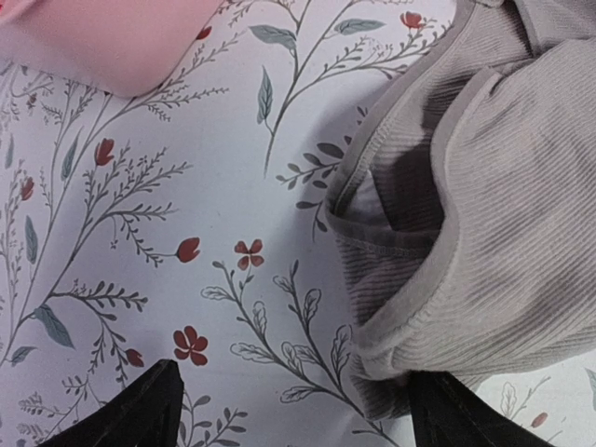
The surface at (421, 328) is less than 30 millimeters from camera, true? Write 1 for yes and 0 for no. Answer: 0
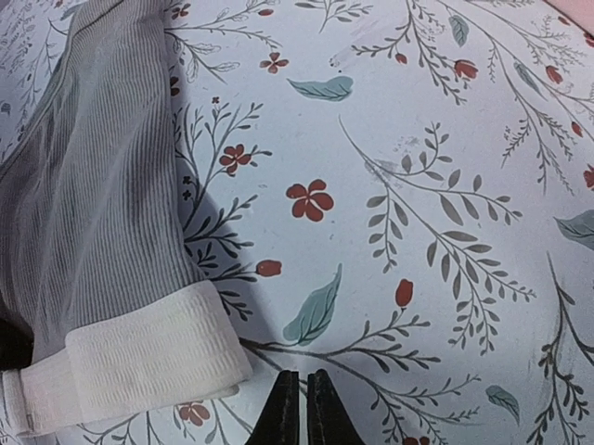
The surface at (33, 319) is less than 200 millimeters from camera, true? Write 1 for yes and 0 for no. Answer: 1
